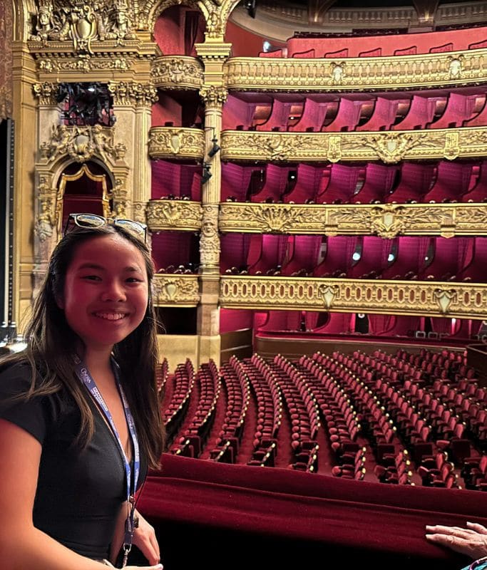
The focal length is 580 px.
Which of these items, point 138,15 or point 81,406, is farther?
point 138,15

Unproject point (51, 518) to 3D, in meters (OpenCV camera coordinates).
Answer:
(-0.17, 0.21, 0.53)

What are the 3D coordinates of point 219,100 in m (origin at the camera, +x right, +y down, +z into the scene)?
(-0.31, -2.38, 7.50)

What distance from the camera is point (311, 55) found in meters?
8.48

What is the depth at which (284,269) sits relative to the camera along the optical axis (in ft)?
27.0

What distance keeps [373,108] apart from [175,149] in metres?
3.09

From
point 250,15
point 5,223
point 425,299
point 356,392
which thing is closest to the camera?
point 356,392

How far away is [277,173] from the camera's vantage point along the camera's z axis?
8.44 metres

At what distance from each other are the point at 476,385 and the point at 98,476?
4.86 metres

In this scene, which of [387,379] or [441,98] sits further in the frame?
[441,98]

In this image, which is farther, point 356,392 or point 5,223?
point 5,223

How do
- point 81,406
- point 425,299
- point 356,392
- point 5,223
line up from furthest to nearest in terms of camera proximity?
1. point 425,299
2. point 5,223
3. point 356,392
4. point 81,406

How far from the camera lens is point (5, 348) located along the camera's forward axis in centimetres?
281

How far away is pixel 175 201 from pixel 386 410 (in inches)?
168

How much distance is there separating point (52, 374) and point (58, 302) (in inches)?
3.7

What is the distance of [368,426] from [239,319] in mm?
4887

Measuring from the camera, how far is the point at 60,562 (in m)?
0.47

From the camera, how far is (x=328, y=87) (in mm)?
7531

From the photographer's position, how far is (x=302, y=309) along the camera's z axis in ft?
24.4

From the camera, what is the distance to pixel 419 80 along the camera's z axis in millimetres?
7273

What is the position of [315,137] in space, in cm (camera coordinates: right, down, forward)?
(93, -190, 748)

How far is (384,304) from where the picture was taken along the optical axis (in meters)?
7.22

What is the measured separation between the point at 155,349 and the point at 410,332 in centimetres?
773
